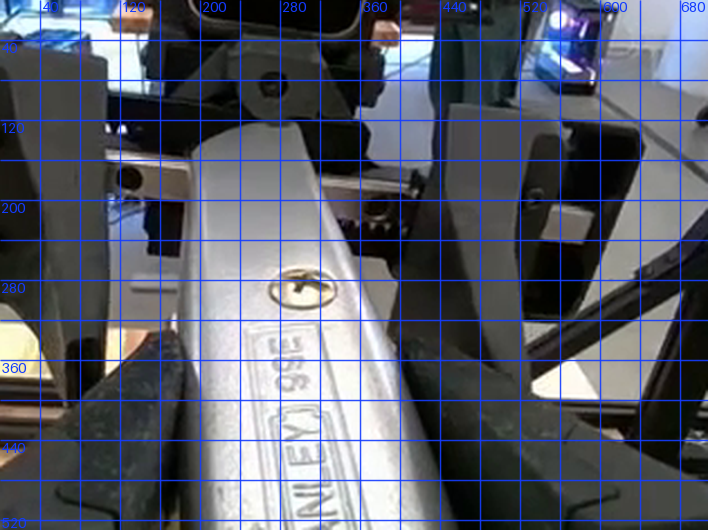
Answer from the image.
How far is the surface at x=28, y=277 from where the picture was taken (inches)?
5.9
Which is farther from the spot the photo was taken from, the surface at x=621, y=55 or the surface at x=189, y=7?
surface at x=621, y=55
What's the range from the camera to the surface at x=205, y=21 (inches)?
6.9
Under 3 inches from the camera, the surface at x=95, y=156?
no
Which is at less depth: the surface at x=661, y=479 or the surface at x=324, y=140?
surface at x=661, y=479
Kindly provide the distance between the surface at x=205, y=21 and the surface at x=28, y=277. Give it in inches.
3.0
